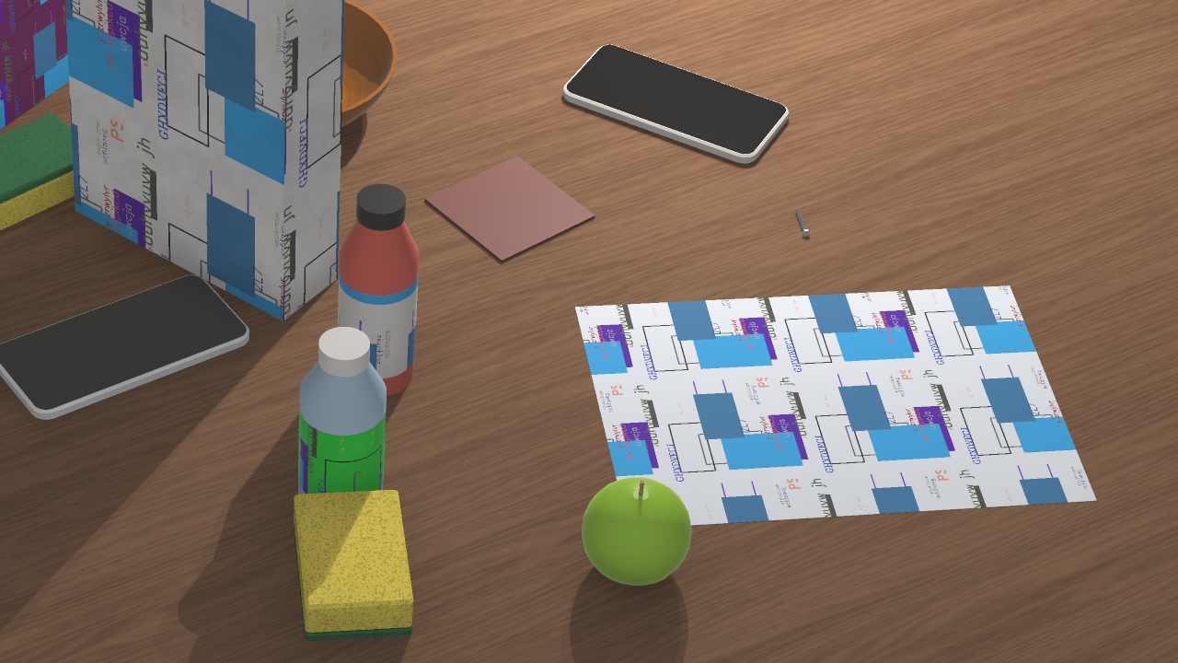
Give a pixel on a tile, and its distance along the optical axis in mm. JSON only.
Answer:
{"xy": [509, 208], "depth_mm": 2124}

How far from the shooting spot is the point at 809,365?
202.5cm

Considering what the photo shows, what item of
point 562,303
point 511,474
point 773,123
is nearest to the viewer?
point 511,474

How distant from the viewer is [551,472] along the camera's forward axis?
6.333 ft

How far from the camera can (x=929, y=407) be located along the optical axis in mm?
2002

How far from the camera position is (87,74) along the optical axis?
200.7 centimetres

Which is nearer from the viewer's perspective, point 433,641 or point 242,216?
point 433,641

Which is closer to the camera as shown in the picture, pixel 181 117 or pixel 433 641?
pixel 433 641

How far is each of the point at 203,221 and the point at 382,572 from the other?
31.9 cm

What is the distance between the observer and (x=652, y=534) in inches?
71.72

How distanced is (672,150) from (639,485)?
41.4cm

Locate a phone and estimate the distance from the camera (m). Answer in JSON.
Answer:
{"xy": [120, 346], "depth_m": 1.979}

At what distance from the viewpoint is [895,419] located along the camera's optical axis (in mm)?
1991

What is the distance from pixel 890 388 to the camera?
2.013 metres

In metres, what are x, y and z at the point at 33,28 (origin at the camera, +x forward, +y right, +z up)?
(2.137, -0.380, 0.208)

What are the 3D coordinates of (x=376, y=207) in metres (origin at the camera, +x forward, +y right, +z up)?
(1.894, -0.129, 0.075)

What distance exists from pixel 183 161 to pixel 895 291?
18.93 inches

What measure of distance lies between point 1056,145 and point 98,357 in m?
0.708

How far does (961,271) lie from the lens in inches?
83.10
